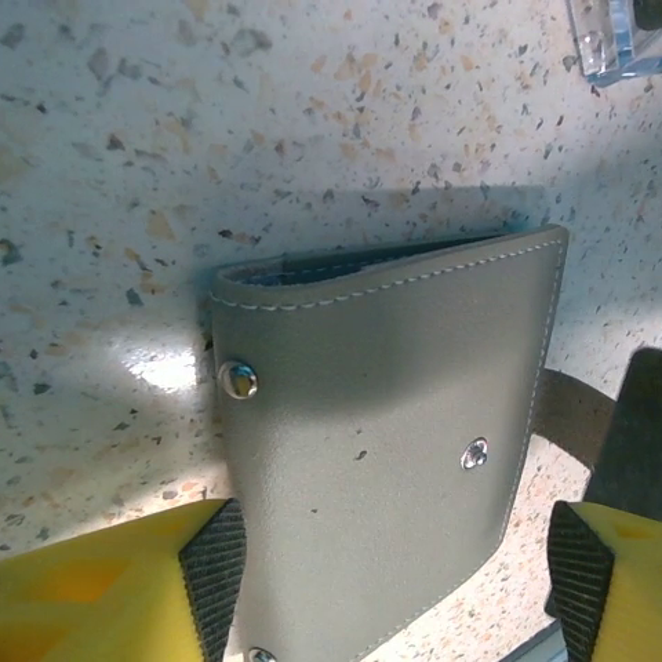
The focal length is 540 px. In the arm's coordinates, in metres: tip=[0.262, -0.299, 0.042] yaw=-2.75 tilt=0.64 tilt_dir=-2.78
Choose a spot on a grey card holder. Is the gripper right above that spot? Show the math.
Grey card holder: at (393, 359)
Spot straight below the gripper: (351, 478)
Offset right in the picture ≈ 0.010 m
Offset up in the picture ≈ 0.023 m
Picture right, in the arm's axes = (cos(yaw), sin(yaw)) = (cos(-2.75), sin(-2.75)) = (-0.924, -0.382)
Picture up, in the arm's axes = (-sin(yaw), cos(yaw)) = (0.382, -0.924)
Move = offset right × picture right + offset up × picture up = 0.010 × (-0.924, -0.382) + 0.023 × (0.382, -0.924) = (0.000, -0.025) m
New position = tip + move = (0.262, -0.299) + (0.000, -0.025) = (0.262, -0.324) m
Distance to move = √(0.000² + (-0.025)²) = 0.025 m
Lined up (within 0.02 m)? 0.025 ≥ 0.02, so no
